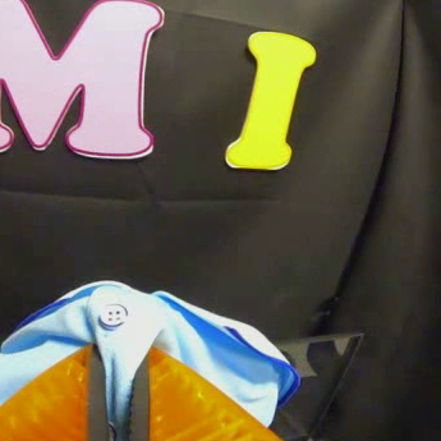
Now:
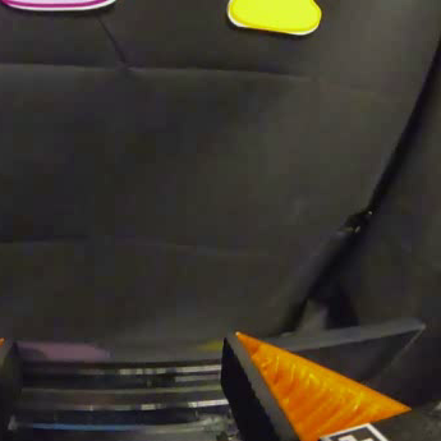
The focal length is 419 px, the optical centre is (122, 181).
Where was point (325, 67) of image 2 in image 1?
[294, 191]
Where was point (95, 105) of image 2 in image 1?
[130, 226]
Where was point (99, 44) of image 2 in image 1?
[135, 183]
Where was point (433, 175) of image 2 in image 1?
[384, 262]
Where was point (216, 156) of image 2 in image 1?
[216, 262]
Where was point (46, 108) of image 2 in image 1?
[95, 228]
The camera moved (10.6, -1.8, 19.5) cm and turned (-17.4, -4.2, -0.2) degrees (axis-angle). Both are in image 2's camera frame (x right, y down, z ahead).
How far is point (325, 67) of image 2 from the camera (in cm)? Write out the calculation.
Match in image 1: (294, 191)
Lens distortion: too large to triangulate
Depth by eye: about 54.4 cm
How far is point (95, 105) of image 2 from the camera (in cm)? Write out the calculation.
Match in image 1: (130, 226)
Lens distortion: too large to triangulate
Depth by eye: about 54.9 cm
